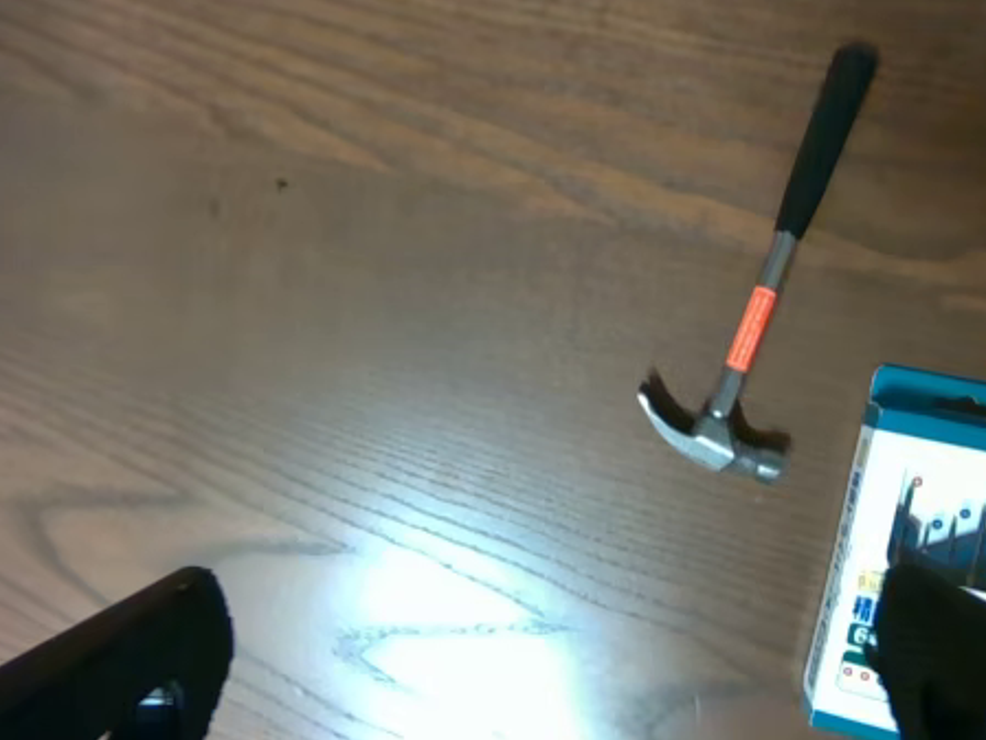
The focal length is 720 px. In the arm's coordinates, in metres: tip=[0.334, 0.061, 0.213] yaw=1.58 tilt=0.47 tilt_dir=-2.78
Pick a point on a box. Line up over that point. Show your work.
Box: at (967, 477)
Where the gripper would land: (626, 449)
Gap right in the image ≈ 0.132 m
Gap up in the image ≈ -0.005 m
Image right, in the arm's axes = (cos(yaw), sin(yaw)) = (cos(1.58), sin(1.58)) = (-0.009, 1.000)
Image up, in the arm's axes = (-sin(yaw), cos(yaw)) = (-1.000, -0.009)
Move = gap right × image right + gap up × image up = 0.132 × (-0.009, 1.000) + (-0.005) × (-1.000, -0.009) = (0.004, 0.132) m
New position = tip + move = (0.334, 0.061) + (0.004, 0.132) = (0.338, 0.193) m
Length of the move = √(0.004² + 0.132²) = 0.132 m
Already lined up (within 0.02 m)? 0.132 ≥ 0.02, so no
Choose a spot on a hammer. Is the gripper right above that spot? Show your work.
Hammer: at (712, 435)
Where the gripper would land: (626, 449)
Gap right in the image ≈ 0.037 m
Gap up in the image ≈ 0.008 m
Image right, in the arm's axes = (cos(yaw), sin(yaw)) = (cos(1.58), sin(1.58)) = (-0.009, 1.000)
Image up, in the arm's axes = (-sin(yaw), cos(yaw)) = (-1.000, -0.009)
Move = gap right × image right + gap up × image up = 0.037 × (-0.009, 1.000) + 0.008 × (-1.000, -0.009) = (-0.008, 0.037) m
New position = tip + move = (0.334, 0.061) + (-0.008, 0.037) = (0.326, 0.098) m
Length of the move = √((-0.008)² + 0.037²) = 0.038 m
Lined up (within 0.02 m)? 0.038 ≥ 0.02, so no
